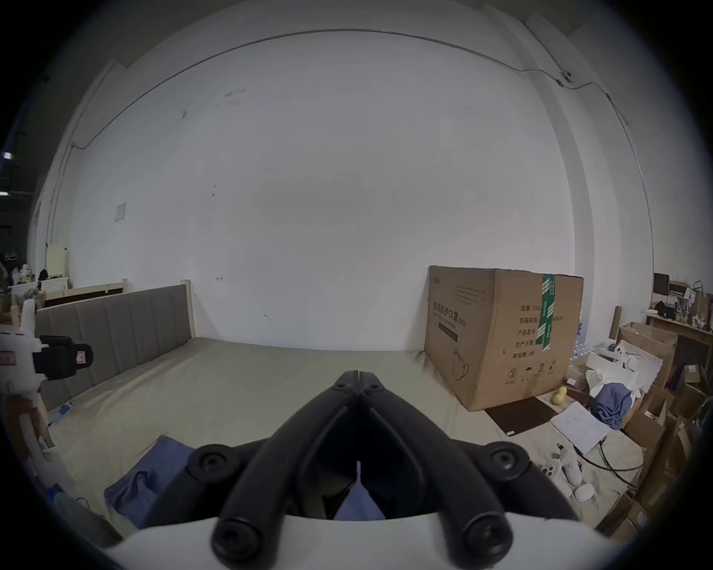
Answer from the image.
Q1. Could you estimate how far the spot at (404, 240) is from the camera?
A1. About 1142 mm

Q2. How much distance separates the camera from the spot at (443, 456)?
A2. About 46 mm

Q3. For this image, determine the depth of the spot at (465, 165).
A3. About 1089 mm

